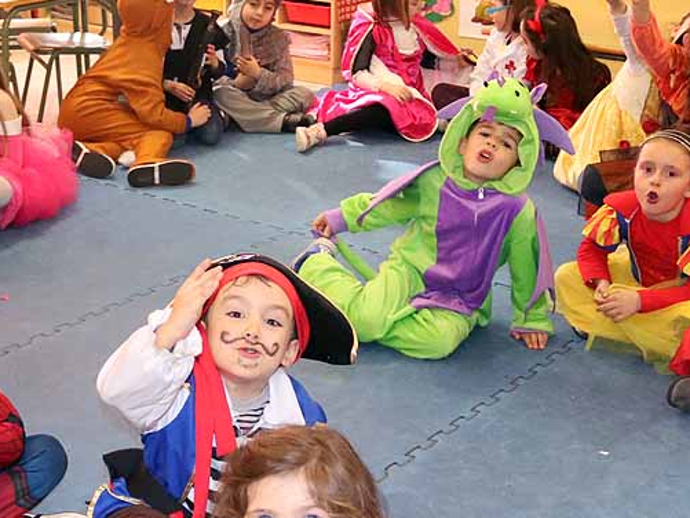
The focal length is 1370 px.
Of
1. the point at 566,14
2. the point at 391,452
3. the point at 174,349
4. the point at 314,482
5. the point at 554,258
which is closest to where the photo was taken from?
the point at 314,482

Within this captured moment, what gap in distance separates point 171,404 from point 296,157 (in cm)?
338

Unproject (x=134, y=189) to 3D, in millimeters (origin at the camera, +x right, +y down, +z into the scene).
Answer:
(-863, -284, 5561)

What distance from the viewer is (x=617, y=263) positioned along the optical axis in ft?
14.7

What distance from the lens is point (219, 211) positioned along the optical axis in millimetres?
5260

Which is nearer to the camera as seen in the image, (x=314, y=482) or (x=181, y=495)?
(x=314, y=482)

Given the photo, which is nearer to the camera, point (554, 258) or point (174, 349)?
point (174, 349)

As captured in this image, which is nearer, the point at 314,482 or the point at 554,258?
the point at 314,482

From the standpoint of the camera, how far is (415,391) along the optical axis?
12.7 feet

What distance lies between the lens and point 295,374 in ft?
12.9

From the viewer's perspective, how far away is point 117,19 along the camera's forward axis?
22.0 feet

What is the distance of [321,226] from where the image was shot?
4.20 m

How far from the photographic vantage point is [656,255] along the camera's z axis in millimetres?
4211

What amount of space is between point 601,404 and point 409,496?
0.76m

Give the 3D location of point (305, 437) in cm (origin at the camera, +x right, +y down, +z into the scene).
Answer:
(-6, 26, 201)

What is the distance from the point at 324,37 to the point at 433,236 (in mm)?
3246

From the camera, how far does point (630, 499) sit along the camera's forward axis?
11.0ft

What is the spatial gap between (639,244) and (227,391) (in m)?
1.94

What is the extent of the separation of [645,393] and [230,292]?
5.68 feet

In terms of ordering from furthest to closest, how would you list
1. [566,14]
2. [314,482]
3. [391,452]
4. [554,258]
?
[566,14] → [554,258] → [391,452] → [314,482]

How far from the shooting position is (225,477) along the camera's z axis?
206 centimetres

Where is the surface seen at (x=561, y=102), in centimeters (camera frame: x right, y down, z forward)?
(93, -68, 599)

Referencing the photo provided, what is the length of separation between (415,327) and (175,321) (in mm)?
1679
